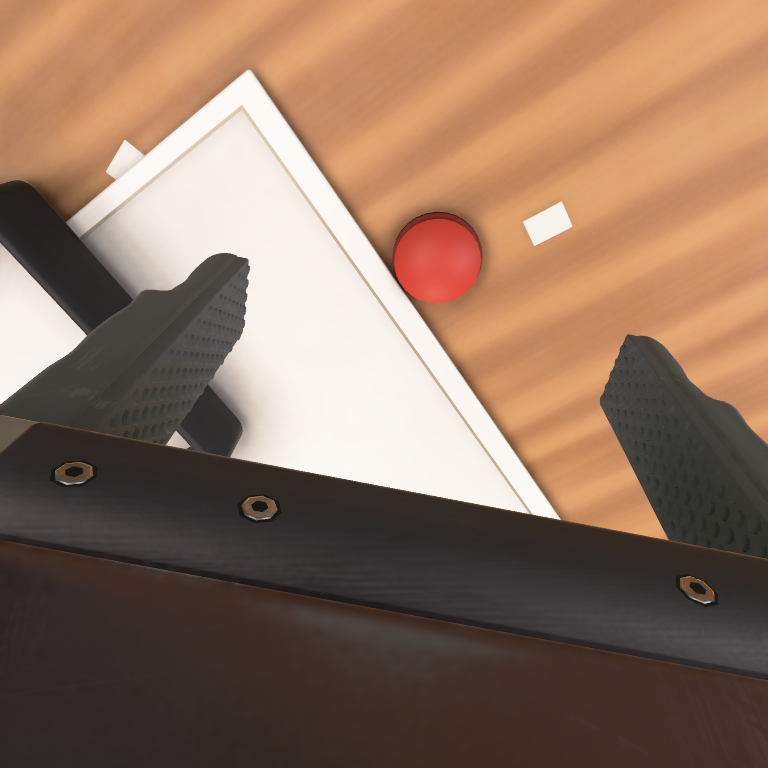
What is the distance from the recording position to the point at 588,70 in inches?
11.08

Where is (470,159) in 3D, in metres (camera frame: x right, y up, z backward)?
(0.042, 0.109, -0.302)

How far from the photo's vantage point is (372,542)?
6.8 cm

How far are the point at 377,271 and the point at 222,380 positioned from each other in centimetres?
11.5

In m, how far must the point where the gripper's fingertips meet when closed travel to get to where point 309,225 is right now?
0.160

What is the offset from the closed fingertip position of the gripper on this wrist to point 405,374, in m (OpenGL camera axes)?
(-0.002, -0.010, -0.171)

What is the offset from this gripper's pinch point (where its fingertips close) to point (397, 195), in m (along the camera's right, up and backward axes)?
(-0.007, 0.080, -0.127)

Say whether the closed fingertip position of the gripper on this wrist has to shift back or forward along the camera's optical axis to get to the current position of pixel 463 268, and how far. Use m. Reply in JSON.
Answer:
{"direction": "forward", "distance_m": 0.126}

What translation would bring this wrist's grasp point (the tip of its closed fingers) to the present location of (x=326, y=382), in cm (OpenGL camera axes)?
(-4.8, -1.4, -17.7)

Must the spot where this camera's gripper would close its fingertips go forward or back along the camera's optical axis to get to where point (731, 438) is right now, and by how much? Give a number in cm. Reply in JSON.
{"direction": "back", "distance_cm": 5.5}

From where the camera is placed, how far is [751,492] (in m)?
0.114

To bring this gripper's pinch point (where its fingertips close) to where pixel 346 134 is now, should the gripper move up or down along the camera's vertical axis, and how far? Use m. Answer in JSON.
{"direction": "up", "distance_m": 0.106}

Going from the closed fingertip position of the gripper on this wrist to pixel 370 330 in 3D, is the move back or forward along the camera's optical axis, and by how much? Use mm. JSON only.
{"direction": "forward", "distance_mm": 160}

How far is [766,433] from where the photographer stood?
1.181 feet

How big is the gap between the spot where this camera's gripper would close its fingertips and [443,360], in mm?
163

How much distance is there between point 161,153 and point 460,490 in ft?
0.835

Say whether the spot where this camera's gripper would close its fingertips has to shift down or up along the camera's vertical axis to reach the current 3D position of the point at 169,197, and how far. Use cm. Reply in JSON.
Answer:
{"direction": "up", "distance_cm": 8.1}

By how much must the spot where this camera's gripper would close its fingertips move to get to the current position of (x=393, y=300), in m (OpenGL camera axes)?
(-0.009, 0.030, -0.148)

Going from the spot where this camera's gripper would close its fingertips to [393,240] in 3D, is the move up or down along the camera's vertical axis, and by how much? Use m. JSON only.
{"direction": "up", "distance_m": 0.060}

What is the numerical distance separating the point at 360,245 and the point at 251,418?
0.128m
